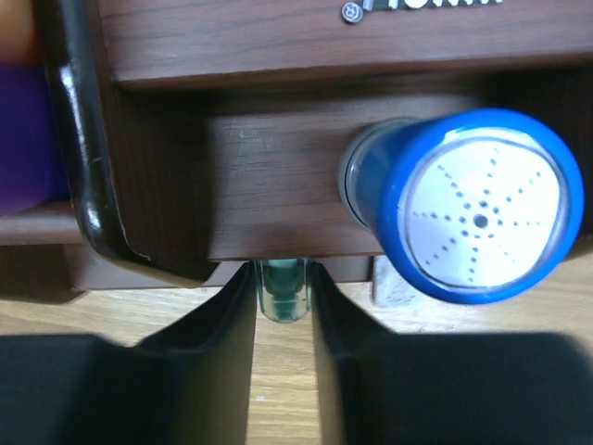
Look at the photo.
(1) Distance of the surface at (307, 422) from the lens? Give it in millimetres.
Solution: 224mm
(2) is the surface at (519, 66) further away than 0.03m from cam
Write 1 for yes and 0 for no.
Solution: 1
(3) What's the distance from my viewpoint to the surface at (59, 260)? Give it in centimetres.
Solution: 16.1cm
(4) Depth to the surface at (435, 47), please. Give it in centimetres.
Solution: 6.6cm
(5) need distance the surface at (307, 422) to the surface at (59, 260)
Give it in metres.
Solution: 0.167m
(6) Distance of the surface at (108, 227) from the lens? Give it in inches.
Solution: 2.8in
